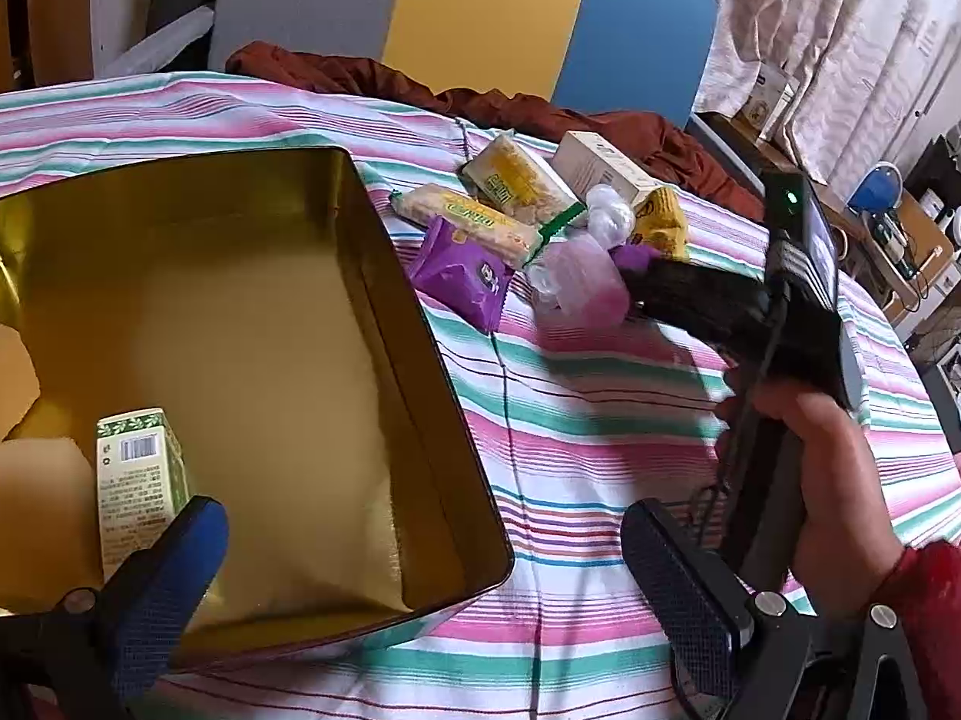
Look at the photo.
1. Find the true width of the purple snack packet seen at (454, 269).
4.1cm
2. Given the gold tin box seen at (236, 293) and the cream carton seen at (142, 477), return the one farther from the camera.
the gold tin box
3. Give me a length estimate for the purple snack packet seen at (454, 269).
5.9cm
4. Estimate, in the real 3D scene, the distance from the cream carton seen at (142, 477) to the gold tin box seen at (236, 293).
13.9cm
